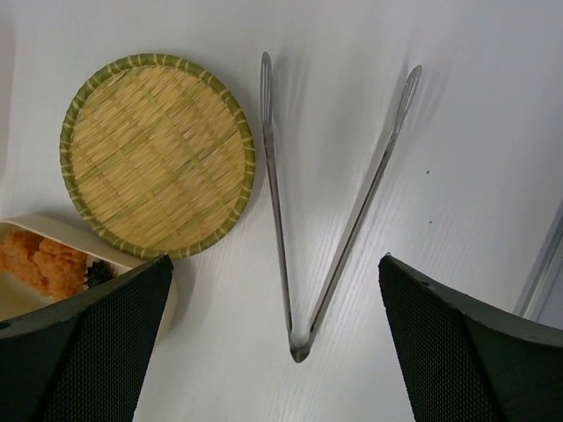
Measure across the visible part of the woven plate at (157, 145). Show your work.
True size ≈ 17.6 cm
Edges: (60, 156), (254, 156)
Size in the image = 254 - 60 = 194 px
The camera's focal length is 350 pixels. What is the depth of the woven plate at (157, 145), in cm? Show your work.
Depth = focal length * true size / size in the image = 350 * 17.6 / 194 = 31.8 cm
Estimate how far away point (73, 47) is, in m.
0.31
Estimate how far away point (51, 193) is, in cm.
33.8
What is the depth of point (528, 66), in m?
0.28
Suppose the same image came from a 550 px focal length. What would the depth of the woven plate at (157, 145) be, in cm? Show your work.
Depth = focal length * true size / size in the image = 550 * 17.6 / 194 = 49.9 cm
